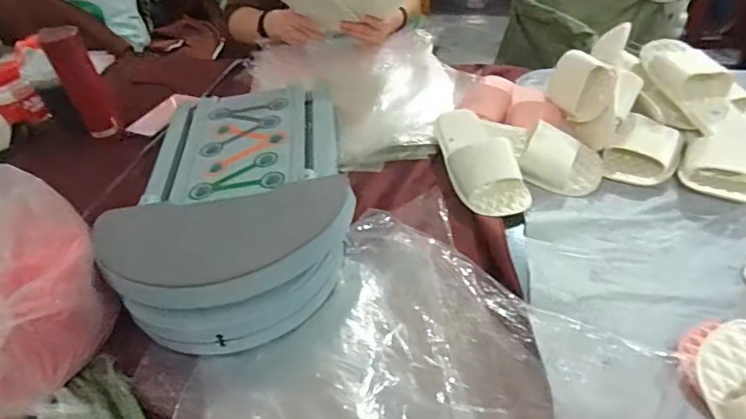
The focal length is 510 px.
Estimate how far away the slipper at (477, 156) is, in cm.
80.7
